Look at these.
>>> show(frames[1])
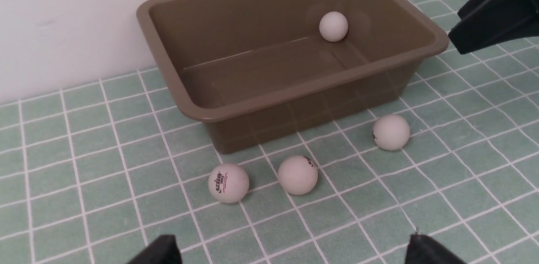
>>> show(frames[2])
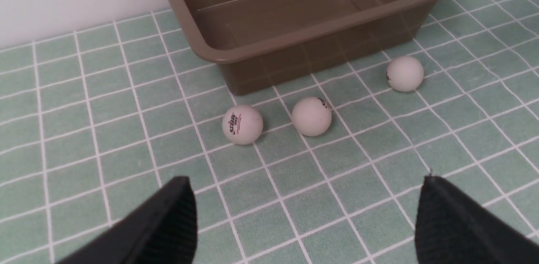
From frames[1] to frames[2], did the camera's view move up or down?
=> down
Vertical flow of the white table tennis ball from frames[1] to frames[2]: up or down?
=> up
